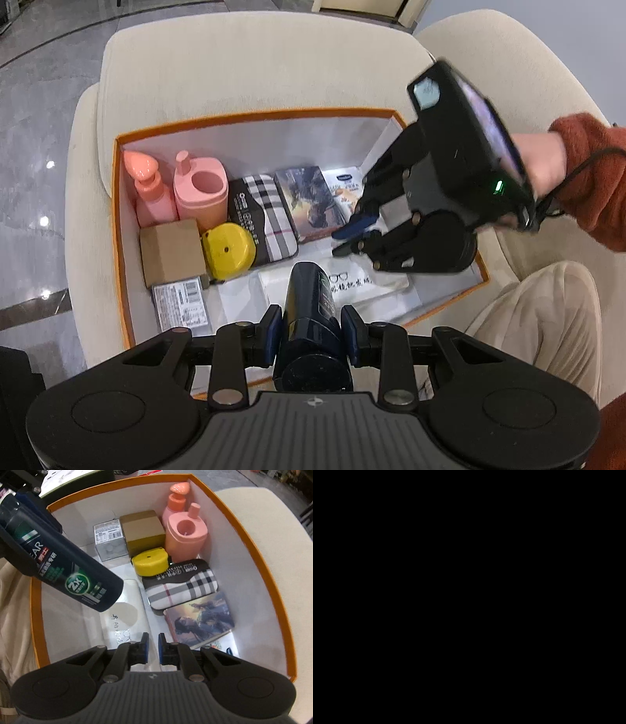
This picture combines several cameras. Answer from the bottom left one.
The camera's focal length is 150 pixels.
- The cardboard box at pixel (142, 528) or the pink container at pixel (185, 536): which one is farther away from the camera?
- the cardboard box
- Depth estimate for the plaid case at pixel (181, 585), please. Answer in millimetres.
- 189 mm
